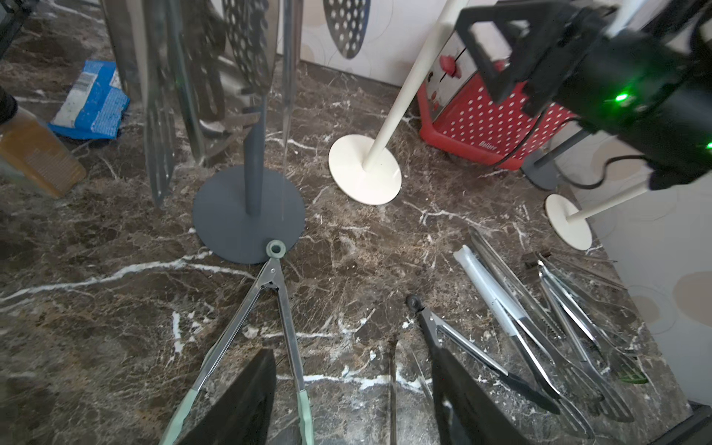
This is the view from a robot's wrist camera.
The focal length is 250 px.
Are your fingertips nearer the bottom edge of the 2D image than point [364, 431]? No
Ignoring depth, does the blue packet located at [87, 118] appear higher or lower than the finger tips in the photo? Higher
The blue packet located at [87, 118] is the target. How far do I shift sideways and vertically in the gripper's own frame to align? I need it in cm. Left: 32.2 cm; up: 5.8 cm
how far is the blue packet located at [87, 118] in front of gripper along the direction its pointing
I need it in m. About 0.260 m
